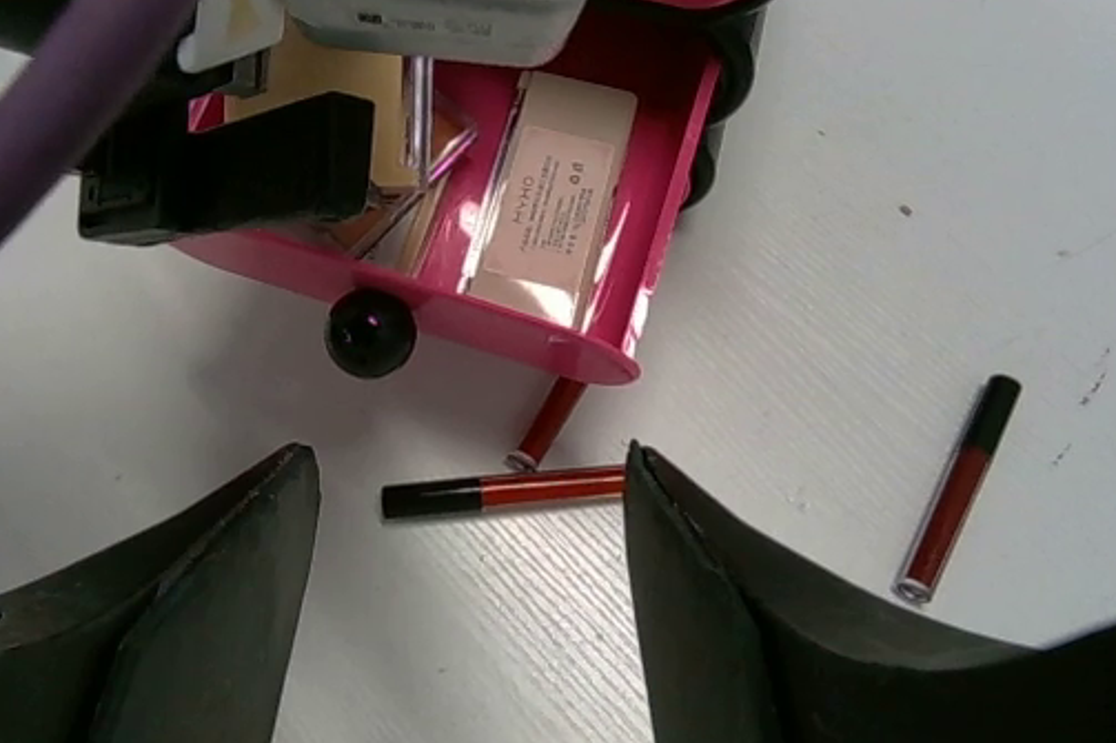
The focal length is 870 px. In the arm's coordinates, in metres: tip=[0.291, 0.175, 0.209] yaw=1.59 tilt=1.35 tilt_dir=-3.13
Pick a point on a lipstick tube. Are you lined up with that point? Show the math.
Lipstick tube: pixel (506, 486)
Where the gripper would land, going straight down: (469, 645)
Offset right in the picture ≈ 0.013 m
Offset up in the picture ≈ 0.058 m
Picture right, in the arm's axes = (cos(yaw), sin(yaw)) = (cos(1.59), sin(1.59)) = (-0.019, 1.000)
Picture up, in the arm's axes = (-sin(yaw), cos(yaw)) = (-1.000, -0.019)
Move = offset right * picture right + offset up * picture up = 0.013 * (-0.019, 1.000) + 0.058 * (-1.000, -0.019) = (-0.058, 0.012) m
Target = tip + move = (0.291, 0.175) + (-0.058, 0.012) = (0.233, 0.187) m
Distance to move = sqrt((-0.058)^2 + 0.012^2) = 0.059 m
Lined up (within 0.02 m)? 0.059 >= 0.02, so no
